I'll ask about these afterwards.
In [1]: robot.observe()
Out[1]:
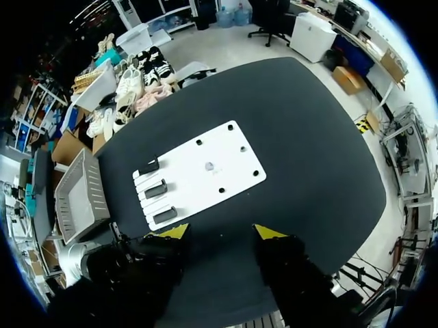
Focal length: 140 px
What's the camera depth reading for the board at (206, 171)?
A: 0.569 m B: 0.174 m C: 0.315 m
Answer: C
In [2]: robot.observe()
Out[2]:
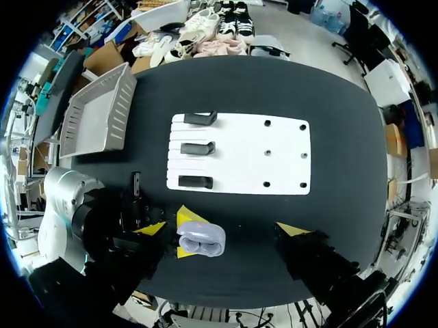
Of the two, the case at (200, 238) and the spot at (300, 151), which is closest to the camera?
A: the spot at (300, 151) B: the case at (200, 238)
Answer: B
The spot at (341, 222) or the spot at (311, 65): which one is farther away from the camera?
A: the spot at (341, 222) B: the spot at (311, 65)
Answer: B
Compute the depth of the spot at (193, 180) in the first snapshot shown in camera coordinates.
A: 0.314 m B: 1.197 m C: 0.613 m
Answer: A
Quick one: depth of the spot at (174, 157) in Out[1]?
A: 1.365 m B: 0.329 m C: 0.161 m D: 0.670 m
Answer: B
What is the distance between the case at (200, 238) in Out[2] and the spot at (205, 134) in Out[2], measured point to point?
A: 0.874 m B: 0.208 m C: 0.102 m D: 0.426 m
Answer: B
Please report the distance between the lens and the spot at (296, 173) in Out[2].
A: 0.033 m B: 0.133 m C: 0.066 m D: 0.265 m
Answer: D
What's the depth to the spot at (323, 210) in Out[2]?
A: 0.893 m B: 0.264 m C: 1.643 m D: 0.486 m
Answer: B
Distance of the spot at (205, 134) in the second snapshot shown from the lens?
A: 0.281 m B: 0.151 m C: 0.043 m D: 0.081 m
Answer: A
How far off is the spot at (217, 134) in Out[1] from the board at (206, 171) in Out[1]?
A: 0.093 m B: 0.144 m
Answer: A
